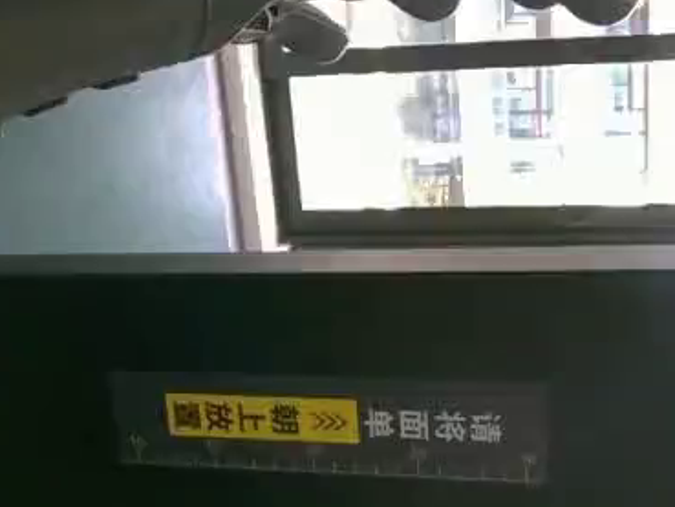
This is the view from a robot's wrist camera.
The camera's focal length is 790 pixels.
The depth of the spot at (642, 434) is 0.290m.
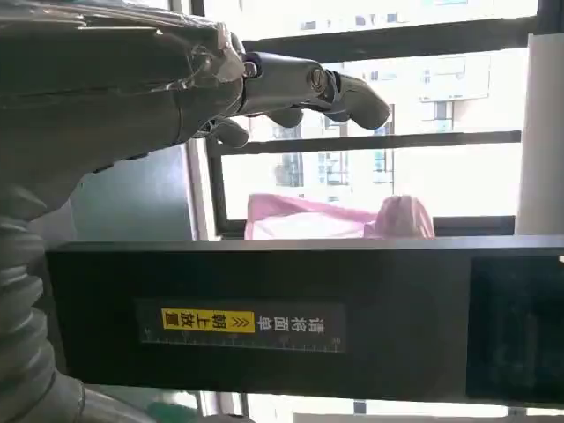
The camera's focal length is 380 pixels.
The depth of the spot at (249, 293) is 0.324m.
